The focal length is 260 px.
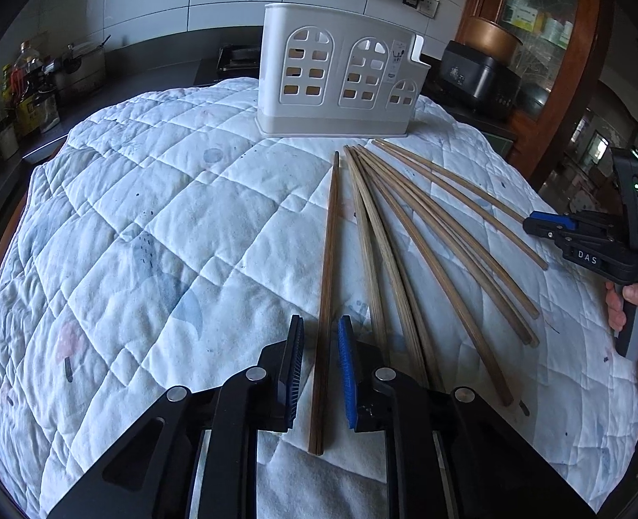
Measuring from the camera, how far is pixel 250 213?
0.173 m

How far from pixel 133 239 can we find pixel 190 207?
48mm

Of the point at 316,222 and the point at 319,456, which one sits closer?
the point at 319,456

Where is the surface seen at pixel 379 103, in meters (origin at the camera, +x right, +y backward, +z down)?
(0.067, -0.249, -0.175)

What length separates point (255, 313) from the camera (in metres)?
0.129

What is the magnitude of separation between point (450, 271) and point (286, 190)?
0.442 feet

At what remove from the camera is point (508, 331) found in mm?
144

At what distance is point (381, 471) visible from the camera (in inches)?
3.44

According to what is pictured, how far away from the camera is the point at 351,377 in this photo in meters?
0.079

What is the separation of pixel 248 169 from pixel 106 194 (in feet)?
0.436

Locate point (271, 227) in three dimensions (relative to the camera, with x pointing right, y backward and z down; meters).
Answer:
(-0.031, -0.168, -0.021)

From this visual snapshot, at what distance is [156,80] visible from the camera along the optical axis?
0.461 m

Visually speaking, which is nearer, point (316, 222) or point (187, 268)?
point (187, 268)

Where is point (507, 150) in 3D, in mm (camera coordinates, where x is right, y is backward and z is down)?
(766, -784, -441)

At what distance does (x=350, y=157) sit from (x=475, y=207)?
0.136 metres

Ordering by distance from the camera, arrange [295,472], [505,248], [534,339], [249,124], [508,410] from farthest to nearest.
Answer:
1. [249,124]
2. [505,248]
3. [534,339]
4. [508,410]
5. [295,472]

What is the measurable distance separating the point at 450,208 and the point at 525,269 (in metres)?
0.096

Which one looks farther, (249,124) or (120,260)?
(249,124)

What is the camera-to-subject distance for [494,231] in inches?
8.41

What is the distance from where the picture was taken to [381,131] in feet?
0.935

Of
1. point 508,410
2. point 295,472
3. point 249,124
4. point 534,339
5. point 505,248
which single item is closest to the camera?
point 295,472

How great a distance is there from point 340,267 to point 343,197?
67 millimetres

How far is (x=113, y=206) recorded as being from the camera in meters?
0.159
